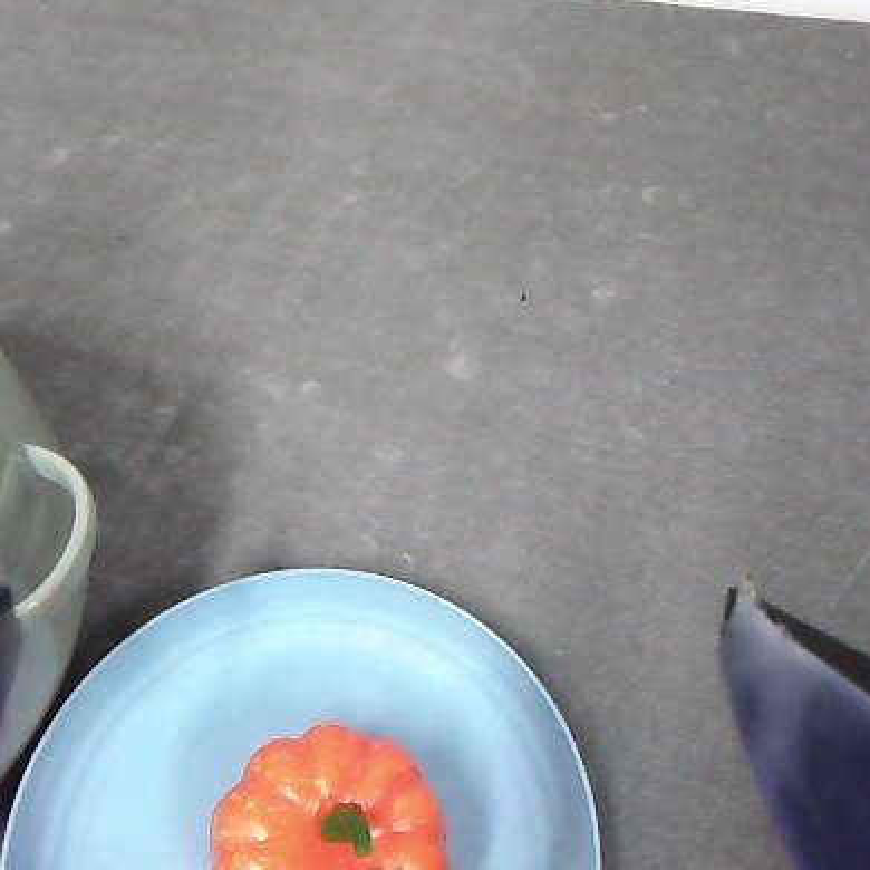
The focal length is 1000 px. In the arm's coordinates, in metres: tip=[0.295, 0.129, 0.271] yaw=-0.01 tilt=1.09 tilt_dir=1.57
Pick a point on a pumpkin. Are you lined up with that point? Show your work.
Pumpkin: at (326, 857)
Where the gripper would land, going straight down: below the image
Error right in the image ≈ -0.015 m
Error up in the image ≈ 0.032 m
Image right, in the arm's axes = (cos(yaw), sin(yaw)) = (cos(-0.01), sin(-0.01)) = (1.000, -0.010)
Image up, in the arm's axes = (-sin(yaw), cos(yaw)) = (0.010, 1.000)
Move = error right × image right + error up × image up = -0.015 × (1.000, -0.010) + 0.032 × (0.010, 1.000) = (-0.015, 0.032) m
New position = tip + move = (0.295, 0.129) + (-0.015, 0.032) = (0.280, 0.161) m
Length of the move = √((-0.015)² + 0.032²) = 0.035 m
Lined up (within 0.02 m)? 0.035 ≥ 0.02, so no
